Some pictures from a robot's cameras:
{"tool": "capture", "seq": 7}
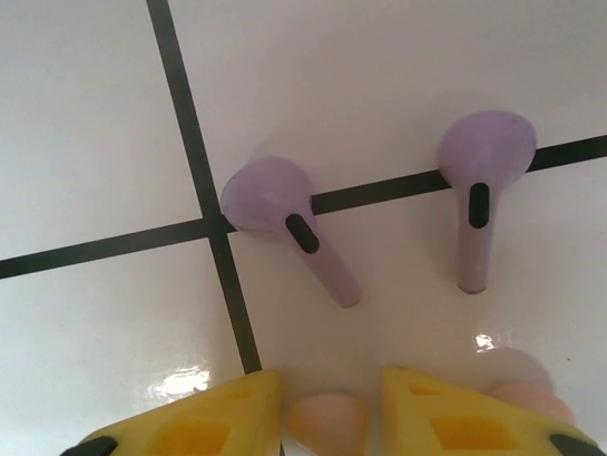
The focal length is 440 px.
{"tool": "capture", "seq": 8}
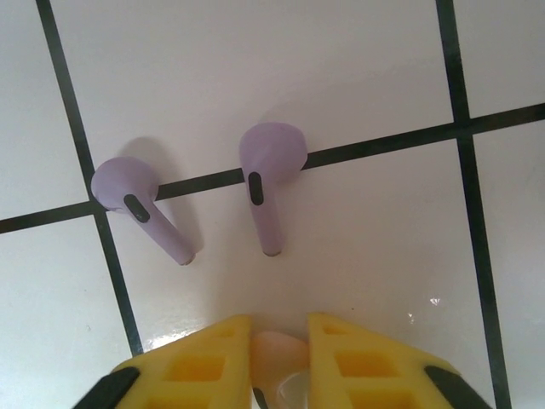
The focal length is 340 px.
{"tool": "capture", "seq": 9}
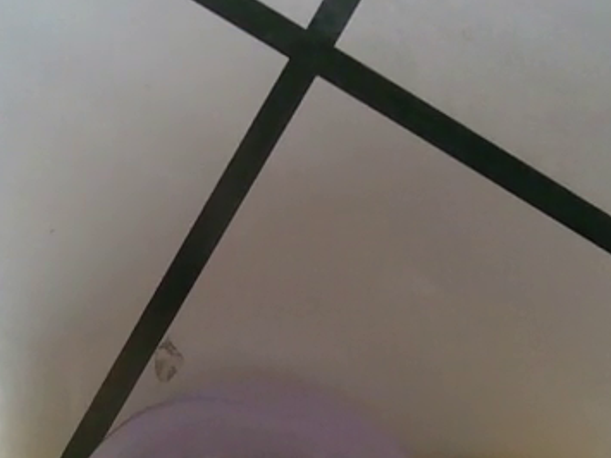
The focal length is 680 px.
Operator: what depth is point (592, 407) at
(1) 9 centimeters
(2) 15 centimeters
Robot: (1) 9 centimeters
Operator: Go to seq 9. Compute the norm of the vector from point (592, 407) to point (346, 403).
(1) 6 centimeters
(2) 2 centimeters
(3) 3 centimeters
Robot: (3) 3 centimeters
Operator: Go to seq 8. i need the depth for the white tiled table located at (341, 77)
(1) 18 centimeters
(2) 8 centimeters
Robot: (2) 8 centimeters
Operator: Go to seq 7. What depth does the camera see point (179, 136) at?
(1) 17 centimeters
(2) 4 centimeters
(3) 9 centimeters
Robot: (3) 9 centimeters
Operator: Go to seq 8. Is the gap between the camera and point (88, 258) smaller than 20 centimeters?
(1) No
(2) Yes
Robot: (2) Yes
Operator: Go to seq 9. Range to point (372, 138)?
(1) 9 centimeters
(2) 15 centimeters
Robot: (1) 9 centimeters
